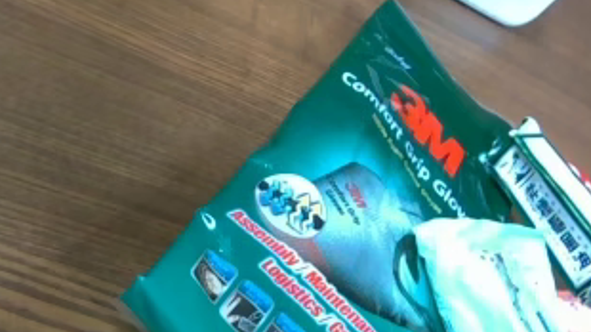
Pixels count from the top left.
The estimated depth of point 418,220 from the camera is 12.7 inches.
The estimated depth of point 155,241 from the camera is 10.0 inches.
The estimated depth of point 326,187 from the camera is 11.2 inches.
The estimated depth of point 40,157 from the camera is 9.5 inches.
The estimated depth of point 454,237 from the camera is 12.5 inches.
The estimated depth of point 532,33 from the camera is 21.9 inches.
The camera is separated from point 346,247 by 10.6 inches.
